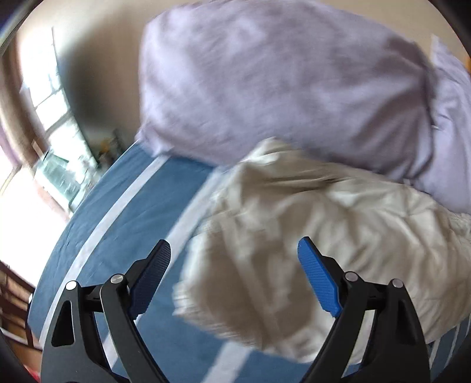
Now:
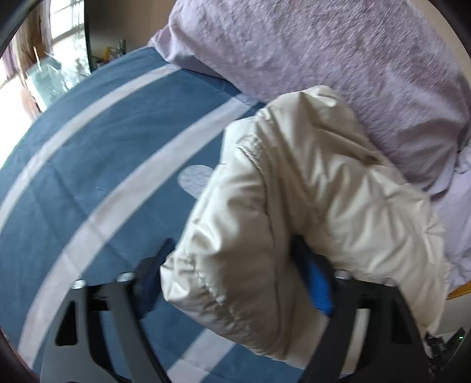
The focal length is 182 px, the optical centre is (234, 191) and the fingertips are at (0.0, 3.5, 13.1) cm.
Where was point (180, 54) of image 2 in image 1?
[164, 148]
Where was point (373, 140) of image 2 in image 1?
[332, 158]
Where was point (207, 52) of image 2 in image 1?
[181, 141]
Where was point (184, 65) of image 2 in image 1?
[170, 155]
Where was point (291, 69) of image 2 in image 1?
[244, 133]
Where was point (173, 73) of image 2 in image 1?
[163, 165]
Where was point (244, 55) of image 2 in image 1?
[208, 134]
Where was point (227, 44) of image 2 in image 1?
[193, 130]
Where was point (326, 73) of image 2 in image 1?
[271, 125]
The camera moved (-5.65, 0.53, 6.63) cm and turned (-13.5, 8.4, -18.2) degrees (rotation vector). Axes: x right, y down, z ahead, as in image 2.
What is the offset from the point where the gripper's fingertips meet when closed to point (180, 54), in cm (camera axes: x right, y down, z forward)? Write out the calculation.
In image 1: (164, 148)
Lens distortion: too large to triangulate
Depth by eye ≈ 19.7 cm
Right of the camera ≈ -7.7 cm
Down from the camera ≈ -19.5 cm
From the fingertips = (right, down, depth) - fingertips = (-7.7, -19.5, 19.7) - (0.0, 3.5, 13.1) = (-7.7, -23.0, 6.6) cm
Is that point where the fingertips would close? no
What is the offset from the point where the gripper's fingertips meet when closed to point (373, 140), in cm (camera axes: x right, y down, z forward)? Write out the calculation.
In image 1: (332, 158)
Lens distortion: too large to triangulate
Depth by eye ≈ 18.9 cm
Right of the camera ≈ 19.1 cm
Down from the camera ≈ -7.0 cm
From the fingertips = (right, down, depth) - fingertips = (19.1, -7.0, 18.9) - (0.0, 3.5, 13.1) = (19.1, -10.5, 5.8) cm
Is that point where the fingertips would close? no
